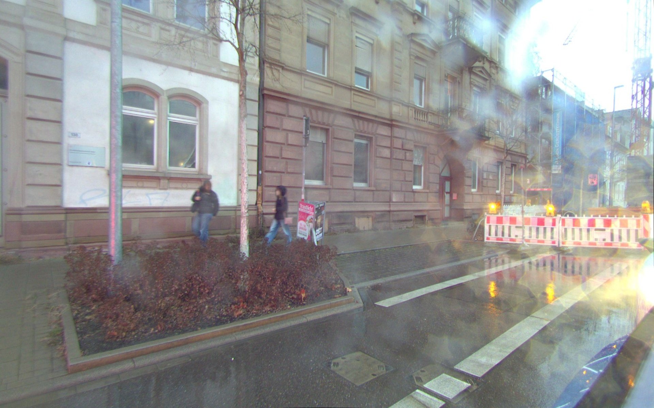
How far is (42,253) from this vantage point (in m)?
6.83

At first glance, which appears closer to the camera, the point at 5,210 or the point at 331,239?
the point at 5,210

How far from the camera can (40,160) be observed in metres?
6.82

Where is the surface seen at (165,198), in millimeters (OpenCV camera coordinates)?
(-3935, -43, 8485)

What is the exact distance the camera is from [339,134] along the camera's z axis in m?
12.0

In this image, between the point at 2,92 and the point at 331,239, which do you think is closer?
the point at 2,92

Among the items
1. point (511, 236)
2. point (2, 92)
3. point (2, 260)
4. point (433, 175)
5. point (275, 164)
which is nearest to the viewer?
point (2, 260)

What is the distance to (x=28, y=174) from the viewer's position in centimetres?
673

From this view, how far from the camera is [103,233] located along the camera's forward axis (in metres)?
7.59

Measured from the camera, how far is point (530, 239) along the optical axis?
11154 mm

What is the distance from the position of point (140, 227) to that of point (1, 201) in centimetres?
255

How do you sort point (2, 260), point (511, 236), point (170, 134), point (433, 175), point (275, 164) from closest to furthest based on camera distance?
point (2, 260) → point (170, 134) → point (275, 164) → point (511, 236) → point (433, 175)

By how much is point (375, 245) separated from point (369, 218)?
3.72m

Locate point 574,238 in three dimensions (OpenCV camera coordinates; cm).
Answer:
(789, 115, 1060)

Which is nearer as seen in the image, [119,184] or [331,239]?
[119,184]

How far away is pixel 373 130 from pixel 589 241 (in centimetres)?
785

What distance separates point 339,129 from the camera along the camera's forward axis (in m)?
12.0

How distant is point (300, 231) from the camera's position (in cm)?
821

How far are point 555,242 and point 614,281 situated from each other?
1.84m

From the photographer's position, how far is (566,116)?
23.7m

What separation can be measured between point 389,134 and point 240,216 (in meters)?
7.24

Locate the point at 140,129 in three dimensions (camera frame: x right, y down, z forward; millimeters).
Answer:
(-4447, -1653, 8238)

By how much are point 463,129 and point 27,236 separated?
50.5ft
